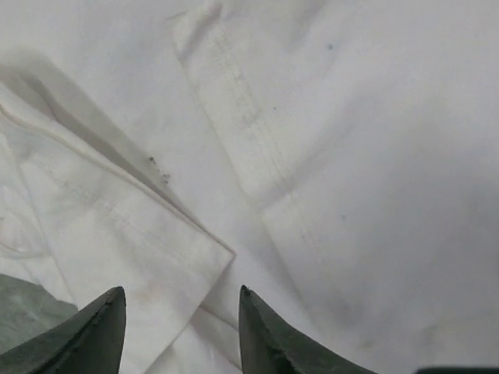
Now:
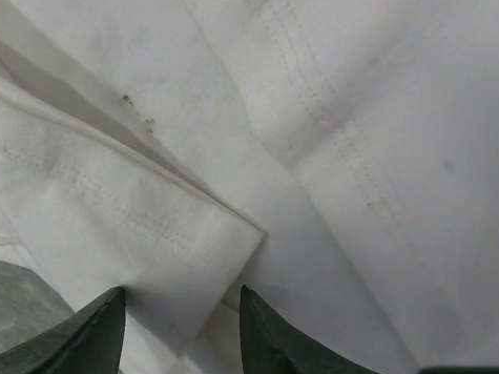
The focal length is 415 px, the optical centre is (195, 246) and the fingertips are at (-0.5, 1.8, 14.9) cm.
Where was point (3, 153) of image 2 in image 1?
[62, 187]
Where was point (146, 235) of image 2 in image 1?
[156, 252]
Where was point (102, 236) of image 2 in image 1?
[123, 251]
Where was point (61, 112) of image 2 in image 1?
[113, 164]
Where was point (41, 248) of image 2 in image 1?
[70, 259]
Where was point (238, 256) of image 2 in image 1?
[217, 270]
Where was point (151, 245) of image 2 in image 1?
[159, 259]
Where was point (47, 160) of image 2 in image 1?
[95, 194]
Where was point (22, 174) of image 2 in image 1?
[71, 203]
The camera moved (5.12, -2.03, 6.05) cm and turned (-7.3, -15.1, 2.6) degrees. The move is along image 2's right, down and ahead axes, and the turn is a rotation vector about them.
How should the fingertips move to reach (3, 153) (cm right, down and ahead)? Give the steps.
Match in image 1: (62, 187)
Lens distortion: small
With the camera's turn undone = (62, 187) rotated by (7.3, 15.1, -2.6) degrees = (170, 139)
Parallax in x = 170 - 3 = 167 px
Pixels from centre = 170 - 195 = -25 px
Depth = (focal length * move right - pixels from centre * move ahead) / parallax = (415 * 5.12 - (-25) * 6.05) / 167 = (2124.8 - (-151.25)) / 167 = 2276.05 / 167 = 13.6 cm
Right of the camera = (x - centre x) * depth / focal length = (3 - 195) * 13.6 / 415 = -6.3 cm
Down from the camera = (y - centre y) * depth / focal length = (153 - 246) * 13.6 / 415 = -3.0 cm
From the fingertips = (right, down, depth) - fingertips = (-6.3, -3.0, 13.6) - (-0.5, 1.8, 14.9) = (-5.8, -4.8, -1.3) cm
Would closing now pinch that exact spot? no
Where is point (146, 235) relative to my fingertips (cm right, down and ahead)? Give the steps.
Match in image 1: (156, 252)
Lens distortion: small
With the camera's turn undone = (156, 252) rotated by (7.3, 15.1, -2.6) degrees = (265, 198)
Parallax in x = 265 - 146 = 119 px
Pixels from centre = 265 - 195 = 70 px
Depth = (focal length * move right - pixels from centre * move ahead) / parallax = (415 * 5.12 - 70 * 6.05) / 119 = (2124.8 - 423.5) / 119 = 1701.3 / 119 = 14.3 cm
Right of the camera = (x - centre x) * depth / focal length = (146 - 195) * 14.3 / 415 = -1.7 cm
Down from the camera = (y - centre y) * depth / focal length = (235 - 246) * 14.3 / 415 = -0.4 cm
From the fingertips = (right, down, depth) - fingertips = (-1.7, -0.4, 14.3) - (-0.5, 1.8, 14.9) = (-1.2, -2.2, -0.6) cm
Would closing now pinch that exact spot? no
